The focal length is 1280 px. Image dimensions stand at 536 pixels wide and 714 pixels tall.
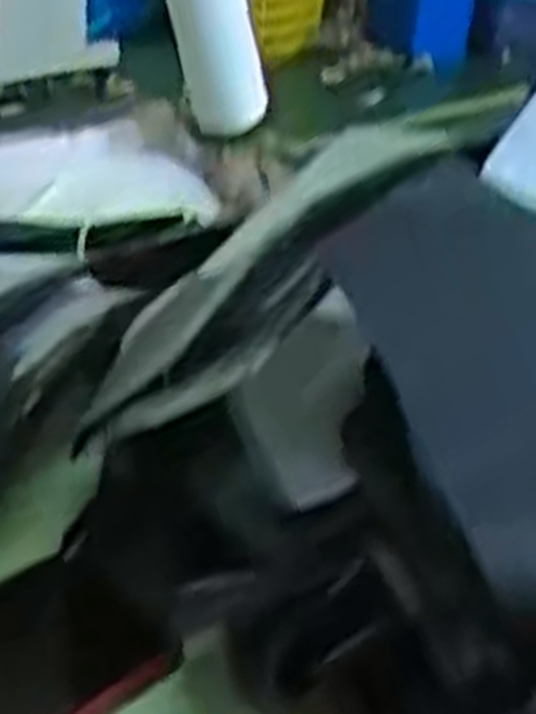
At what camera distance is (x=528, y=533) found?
1.232 ft

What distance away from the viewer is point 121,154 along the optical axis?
827mm

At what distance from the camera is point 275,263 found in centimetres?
51.1

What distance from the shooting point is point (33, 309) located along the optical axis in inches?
22.78

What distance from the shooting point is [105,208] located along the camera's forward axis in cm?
76.4

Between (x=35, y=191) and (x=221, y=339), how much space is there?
342 millimetres

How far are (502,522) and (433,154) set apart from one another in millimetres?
172

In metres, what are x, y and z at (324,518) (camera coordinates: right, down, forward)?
(0.017, 0.050, 0.397)

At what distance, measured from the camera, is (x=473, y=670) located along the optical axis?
1.219ft

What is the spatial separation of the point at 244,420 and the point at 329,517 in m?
0.053

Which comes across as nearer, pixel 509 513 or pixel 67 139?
pixel 509 513

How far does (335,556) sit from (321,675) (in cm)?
3.8

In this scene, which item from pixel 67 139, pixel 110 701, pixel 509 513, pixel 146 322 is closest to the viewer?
pixel 509 513

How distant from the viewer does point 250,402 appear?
1.436 feet

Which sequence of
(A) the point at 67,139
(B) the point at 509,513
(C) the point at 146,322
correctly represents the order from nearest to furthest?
1. (B) the point at 509,513
2. (C) the point at 146,322
3. (A) the point at 67,139

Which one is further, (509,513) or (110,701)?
(110,701)

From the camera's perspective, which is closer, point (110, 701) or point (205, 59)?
point (110, 701)

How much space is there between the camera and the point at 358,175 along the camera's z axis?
1.659 feet

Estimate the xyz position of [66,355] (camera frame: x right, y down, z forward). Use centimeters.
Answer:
(-9.0, -0.1, 56.3)

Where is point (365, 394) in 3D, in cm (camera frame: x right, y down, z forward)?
(3.1, 1.2, 41.0)

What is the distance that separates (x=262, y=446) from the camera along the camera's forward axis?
419 mm

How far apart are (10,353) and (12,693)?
0.181 metres

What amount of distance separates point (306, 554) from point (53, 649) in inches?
4.18
